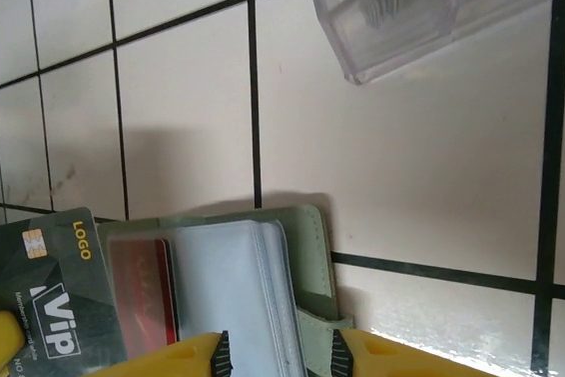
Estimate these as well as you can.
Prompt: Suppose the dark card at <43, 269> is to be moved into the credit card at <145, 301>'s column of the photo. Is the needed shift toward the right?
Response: Yes

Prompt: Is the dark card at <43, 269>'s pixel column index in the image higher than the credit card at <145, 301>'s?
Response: No

